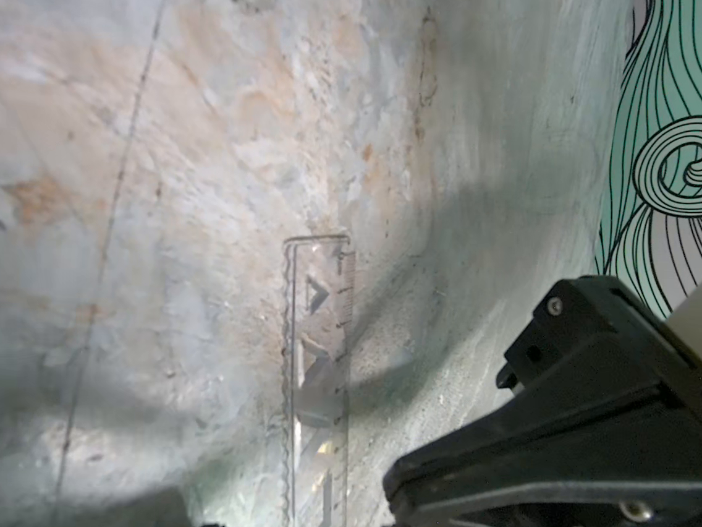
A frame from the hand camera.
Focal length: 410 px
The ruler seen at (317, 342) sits 12.2 cm from the camera.
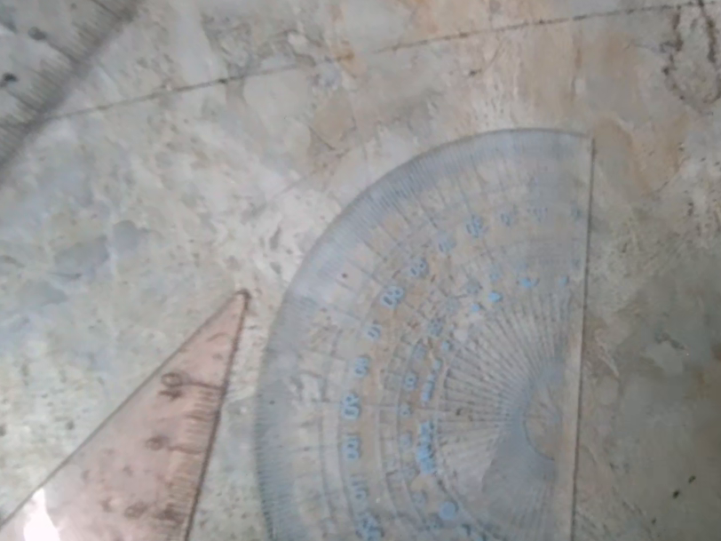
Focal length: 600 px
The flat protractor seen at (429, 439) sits 10.8 cm from the camera.
